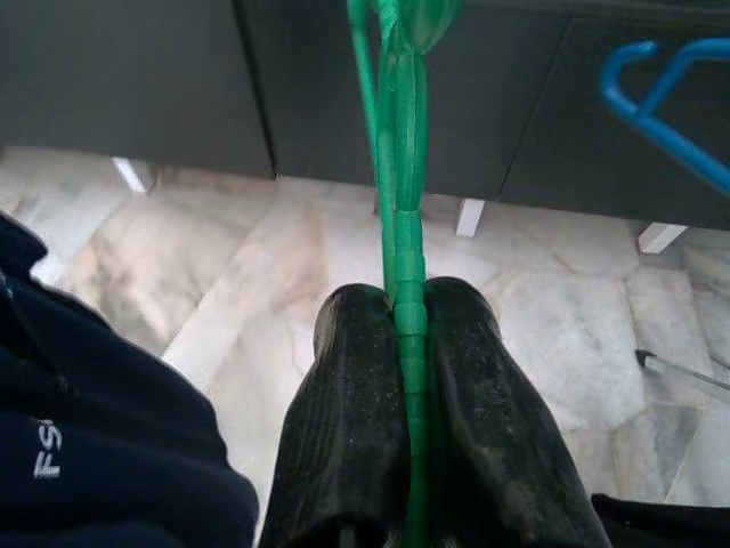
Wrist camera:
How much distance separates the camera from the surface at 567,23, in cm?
46.8 cm.

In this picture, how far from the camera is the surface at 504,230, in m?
0.970 m.

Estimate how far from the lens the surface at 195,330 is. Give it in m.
0.874 m.

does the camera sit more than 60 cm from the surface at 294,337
Yep.

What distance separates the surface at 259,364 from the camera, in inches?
33.1 in.

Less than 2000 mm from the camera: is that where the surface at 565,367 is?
Yep.

